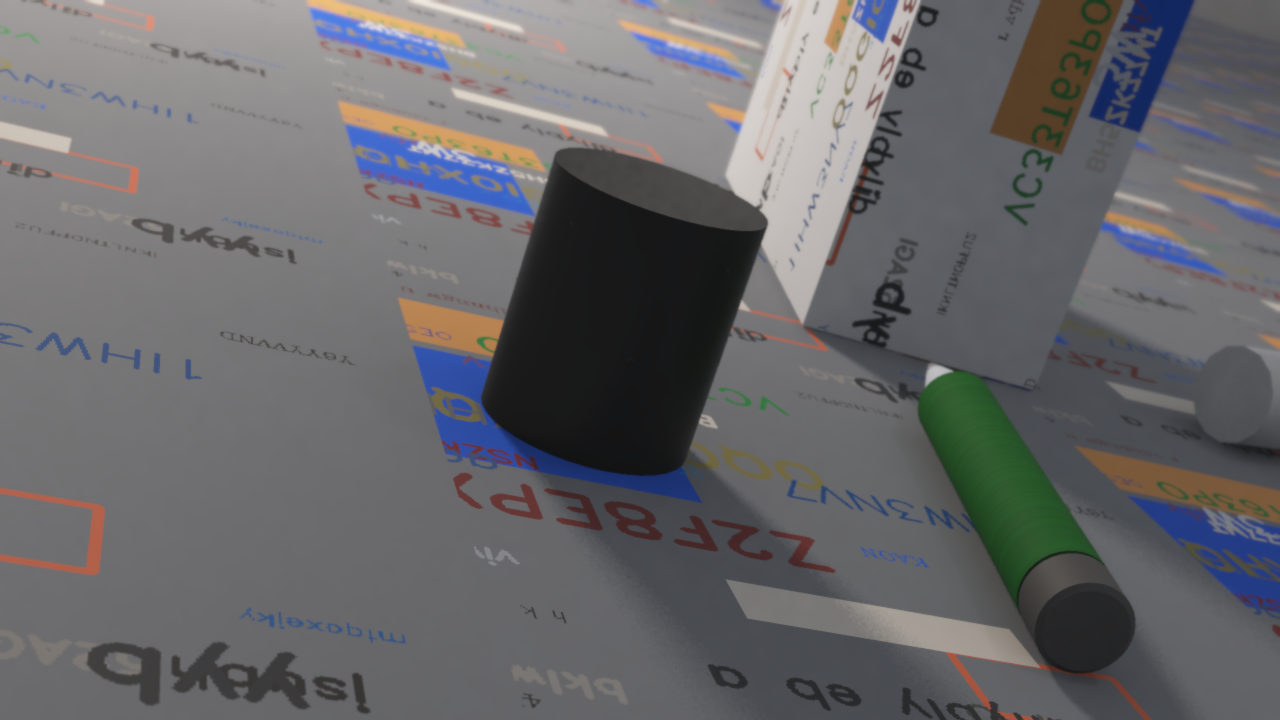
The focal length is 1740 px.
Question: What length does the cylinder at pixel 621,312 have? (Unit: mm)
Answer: Approximately 57 mm.

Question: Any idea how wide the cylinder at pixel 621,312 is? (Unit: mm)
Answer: The cylinder at pixel 621,312: about 37 mm.

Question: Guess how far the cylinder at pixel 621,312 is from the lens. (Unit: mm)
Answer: I'd say 287 mm.

